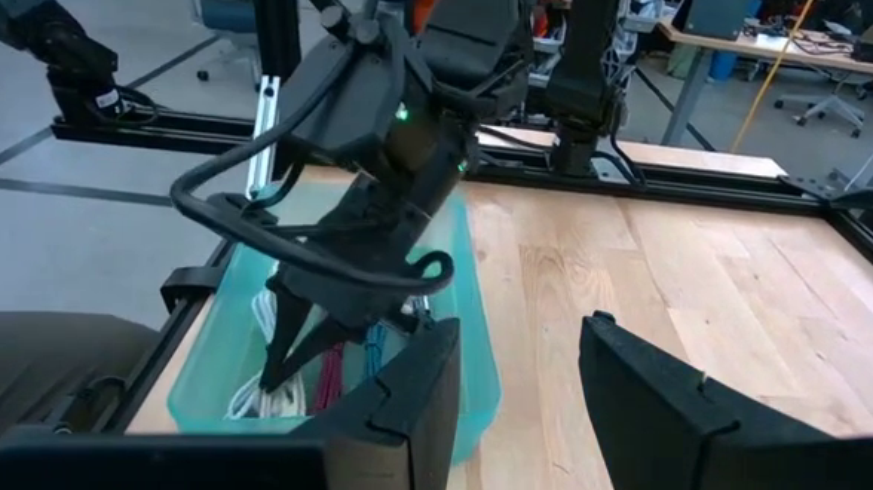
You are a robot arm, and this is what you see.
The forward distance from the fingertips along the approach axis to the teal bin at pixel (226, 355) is 19.4 cm.
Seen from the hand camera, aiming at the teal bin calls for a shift down.
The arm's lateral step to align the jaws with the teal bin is 18.4 cm to the left.
